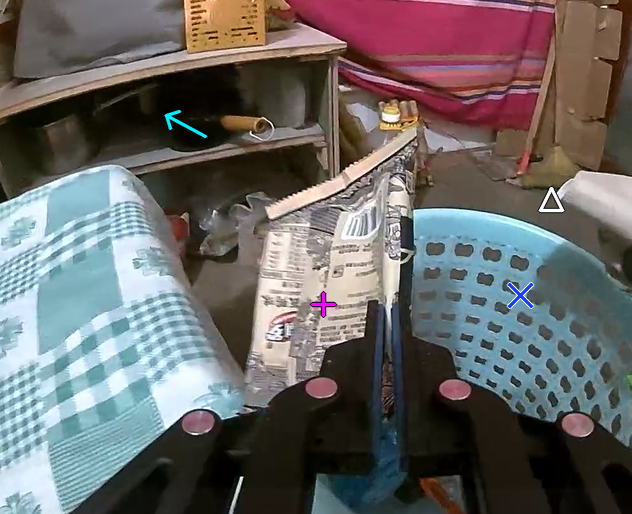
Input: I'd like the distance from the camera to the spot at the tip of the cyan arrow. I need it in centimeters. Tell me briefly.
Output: The camera is 82.2 cm from the spot at the tip of the cyan arrow.
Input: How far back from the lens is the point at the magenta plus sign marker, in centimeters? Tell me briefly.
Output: Its depth is about 13.6 cm.
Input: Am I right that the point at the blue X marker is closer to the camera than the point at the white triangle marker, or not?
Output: Yes.
